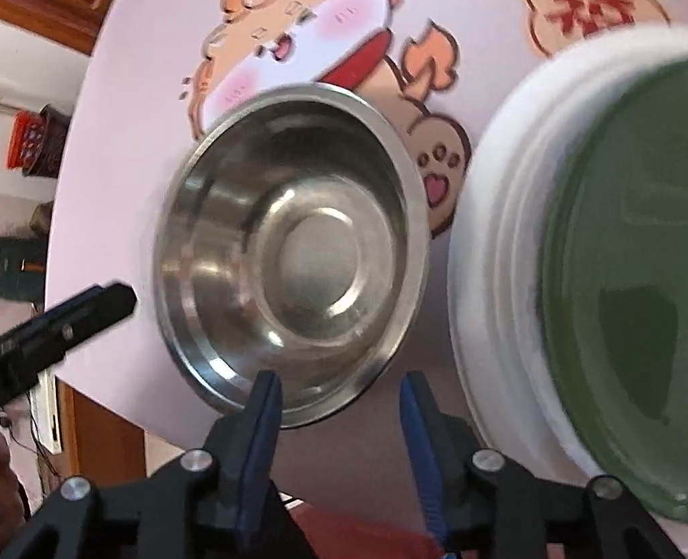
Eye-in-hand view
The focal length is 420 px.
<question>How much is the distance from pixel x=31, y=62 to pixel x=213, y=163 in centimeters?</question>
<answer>149.4</answer>
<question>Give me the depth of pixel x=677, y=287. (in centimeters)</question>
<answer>11.2</answer>
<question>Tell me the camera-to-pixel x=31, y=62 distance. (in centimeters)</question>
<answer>99.7</answer>
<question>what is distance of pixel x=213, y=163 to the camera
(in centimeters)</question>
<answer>20.3</answer>
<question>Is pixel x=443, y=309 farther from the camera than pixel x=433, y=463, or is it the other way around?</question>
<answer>pixel x=443, y=309</answer>
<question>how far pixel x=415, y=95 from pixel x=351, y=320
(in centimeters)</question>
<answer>12.1</answer>
